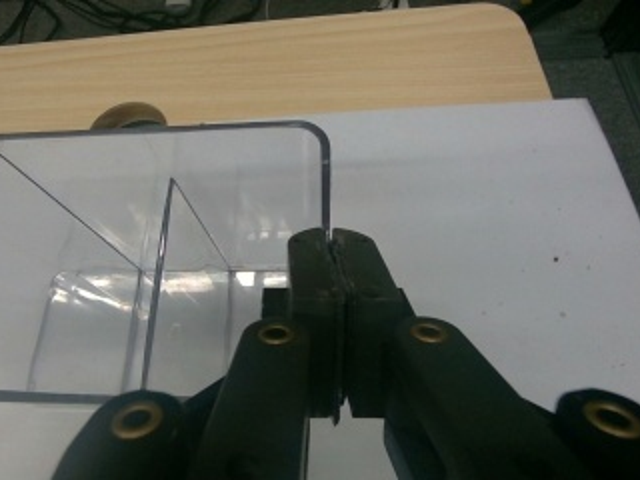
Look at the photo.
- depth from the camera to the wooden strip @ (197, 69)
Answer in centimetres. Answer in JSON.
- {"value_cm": 26}
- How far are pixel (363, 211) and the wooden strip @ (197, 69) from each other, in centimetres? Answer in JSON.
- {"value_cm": 15}
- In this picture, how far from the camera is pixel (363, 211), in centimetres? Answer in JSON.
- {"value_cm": 20}
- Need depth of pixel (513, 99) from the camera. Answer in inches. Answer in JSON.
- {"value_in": 10}
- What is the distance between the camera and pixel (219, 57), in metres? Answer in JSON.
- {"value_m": 0.27}
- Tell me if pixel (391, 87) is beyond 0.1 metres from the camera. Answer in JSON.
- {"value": true}
